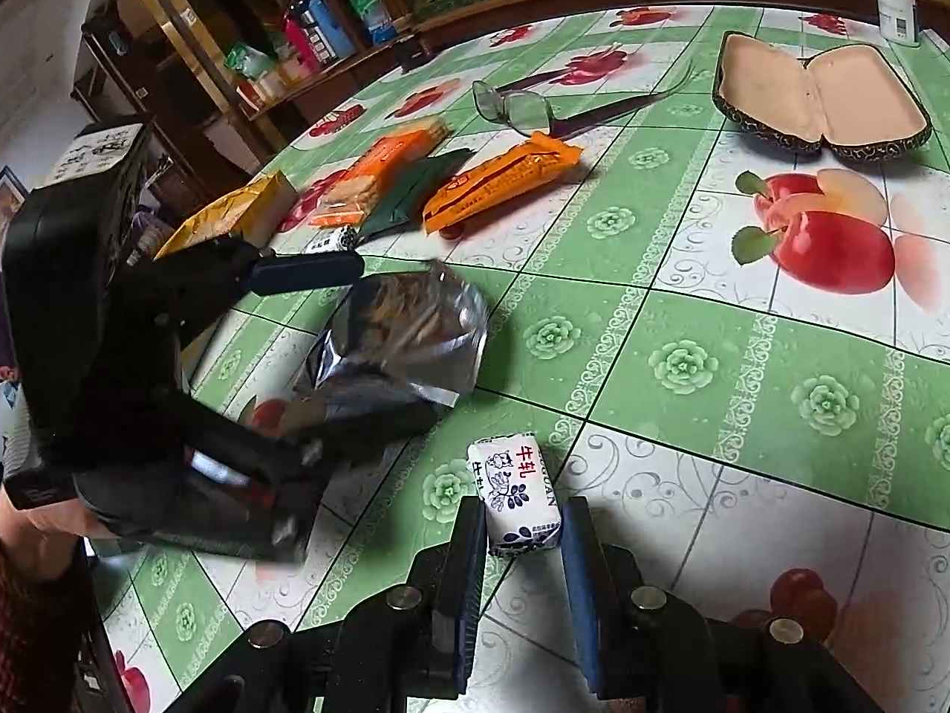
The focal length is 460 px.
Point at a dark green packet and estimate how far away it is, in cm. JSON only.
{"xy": [414, 194], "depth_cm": 25.8}
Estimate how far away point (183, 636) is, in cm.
15.6
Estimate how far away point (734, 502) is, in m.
0.115
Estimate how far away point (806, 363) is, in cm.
12.8
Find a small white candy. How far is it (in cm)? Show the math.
Pixel: (515, 499)
Opposite edges: (500, 436), (530, 551)
Apparent span = √((530 - 500)² + (551 - 436)²) = 119 px
Actual span ≈ 3.4 cm
Depth = focal length · actual span / apparent span = 460 · 3.4 / 119 = 13.1 cm
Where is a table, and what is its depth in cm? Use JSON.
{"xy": [749, 361], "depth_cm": 13.6}
